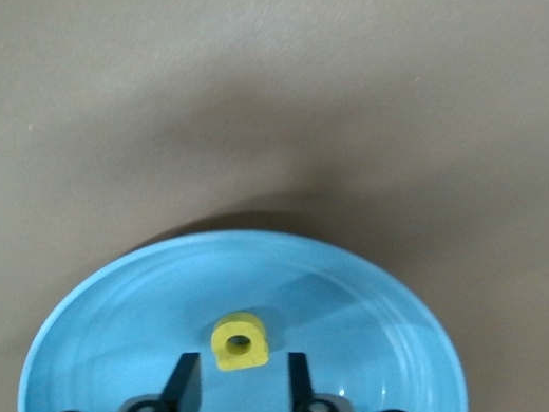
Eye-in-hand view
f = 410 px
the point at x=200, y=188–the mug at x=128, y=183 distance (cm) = mug not visible
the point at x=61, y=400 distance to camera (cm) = 18.1
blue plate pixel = x=97, y=313
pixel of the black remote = no black remote visible
